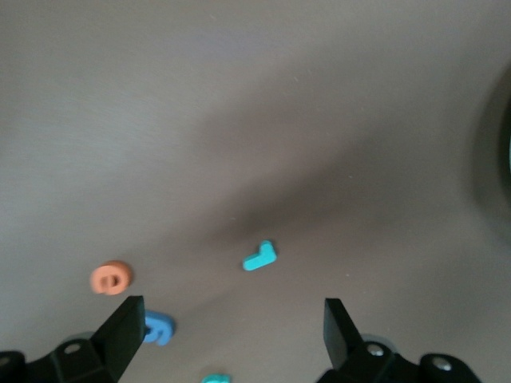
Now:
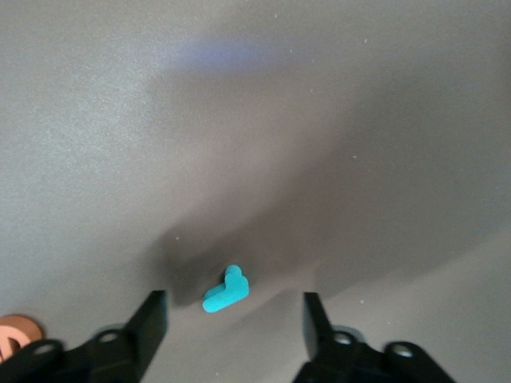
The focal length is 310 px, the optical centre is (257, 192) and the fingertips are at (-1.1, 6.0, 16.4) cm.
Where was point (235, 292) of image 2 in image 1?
[267, 257]
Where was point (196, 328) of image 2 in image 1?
[238, 281]
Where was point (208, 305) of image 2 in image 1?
[247, 265]
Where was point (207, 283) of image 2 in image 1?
[247, 250]
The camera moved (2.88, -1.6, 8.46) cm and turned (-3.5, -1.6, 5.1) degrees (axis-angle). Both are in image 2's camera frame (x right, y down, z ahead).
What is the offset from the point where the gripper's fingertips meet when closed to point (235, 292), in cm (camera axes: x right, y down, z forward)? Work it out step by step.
In image 1: (267, 257)
Lens distortion: small
With the camera's turn undone = (267, 257) rotated by (3.5, 1.6, -5.1) degrees = (280, 236)
Disparity in y = 236 - 292 = -56 px
Pixels from centre = 236 - 192 = 44 px
Depth = (focal length × move down - pixels from centre × move ahead) / disparity = (310 × (-1.6) - 44 × 8.46) / (-56) = (-496 - 372.24) / (-56) = -868.24 / (-56) = 15.5 cm
Right of the camera = (x - centre x) × depth / focal length = (235 - 257) × 15.5 / 310 = -1.1 cm
Down from the camera = (y - centre y) × depth / focal length = (292 - 192) × 15.5 / 310 = 5.0 cm
Offset = (right, down, depth) - fingertips = (-1.1, 5.0, 15.5) - (-1.1, 6.0, 16.4) = (0.0, -1.0, -0.9) cm
Between the fingers? maybe
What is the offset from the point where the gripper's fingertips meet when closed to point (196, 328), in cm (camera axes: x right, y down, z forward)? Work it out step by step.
In image 1: (238, 281)
Lens distortion: small
With the camera's turn undone = (238, 281) rotated by (3.5, 1.6, -5.1) degrees = (254, 262)
Disparity in y = 262 - 328 = -66 px
Pixels from centre = 262 - 192 = 70 px
Depth = (focal length × move down - pixels from centre × move ahead) / disparity = (310 × (-1.6) - 70 × 8.46) / (-66) = (-496 - 592.2) / (-66) = -1088.2 / (-66) = 16.5 cm
Right of the camera = (x - centre x) × depth / focal length = (196 - 257) × 16.5 / 310 = -3.2 cm
Down from the camera = (y - centre y) × depth / focal length = (328 - 192) × 16.5 / 310 = 7.2 cm
Offset = (right, down, depth) - fingertips = (-3.2, 7.2, 16.5) - (-1.1, 6.0, 16.4) = (-2.1, 1.2, 0.1) cm
Between the fingers? maybe
